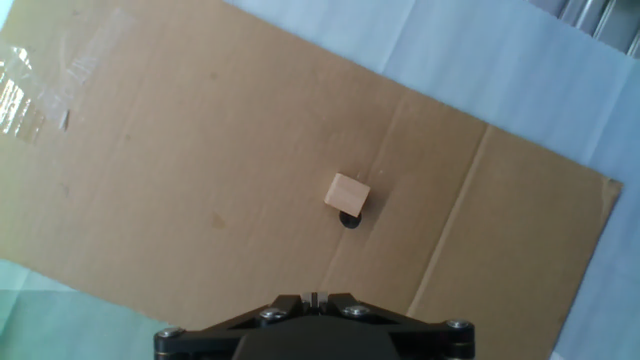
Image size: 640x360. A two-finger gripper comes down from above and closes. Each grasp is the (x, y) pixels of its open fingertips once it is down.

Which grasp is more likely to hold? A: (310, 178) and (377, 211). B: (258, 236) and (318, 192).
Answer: A

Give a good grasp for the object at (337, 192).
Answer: [[319, 182], [370, 205]]

